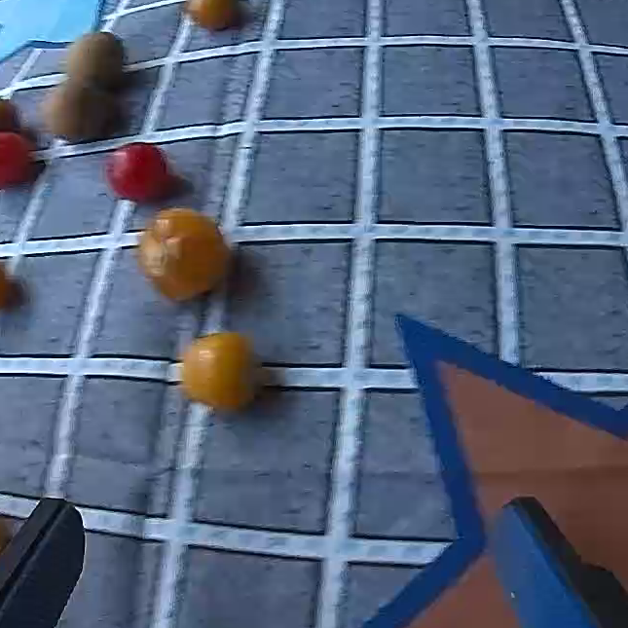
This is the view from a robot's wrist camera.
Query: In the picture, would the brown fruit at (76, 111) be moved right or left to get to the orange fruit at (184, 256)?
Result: right
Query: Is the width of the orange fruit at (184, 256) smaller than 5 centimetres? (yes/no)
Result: yes
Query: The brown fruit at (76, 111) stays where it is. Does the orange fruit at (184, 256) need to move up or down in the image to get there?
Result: up
